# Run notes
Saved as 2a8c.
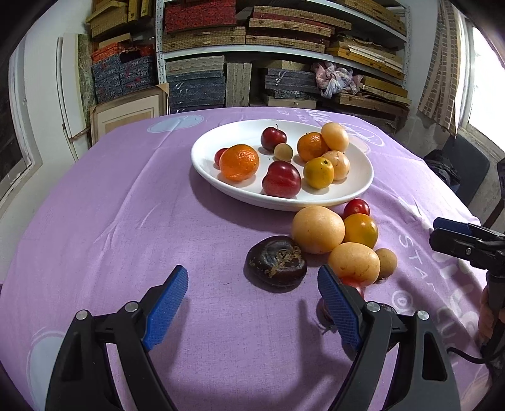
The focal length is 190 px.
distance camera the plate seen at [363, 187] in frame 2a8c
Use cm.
19.3 cm
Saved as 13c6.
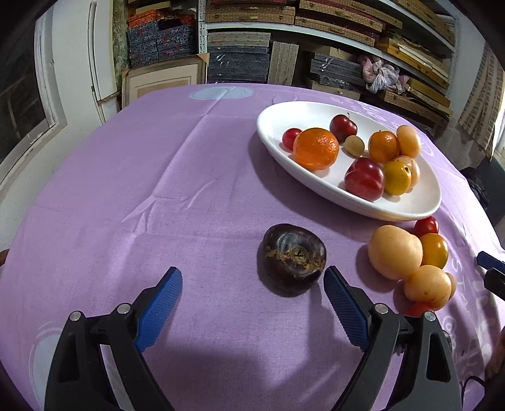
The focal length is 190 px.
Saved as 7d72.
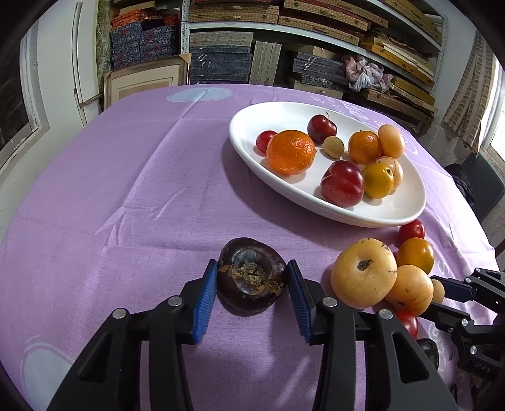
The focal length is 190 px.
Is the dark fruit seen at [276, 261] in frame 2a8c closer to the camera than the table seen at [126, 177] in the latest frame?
Yes
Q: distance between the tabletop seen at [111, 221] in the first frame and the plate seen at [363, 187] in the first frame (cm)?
30.4 cm
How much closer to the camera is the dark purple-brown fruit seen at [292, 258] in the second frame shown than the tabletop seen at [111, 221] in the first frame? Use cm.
7.9 cm
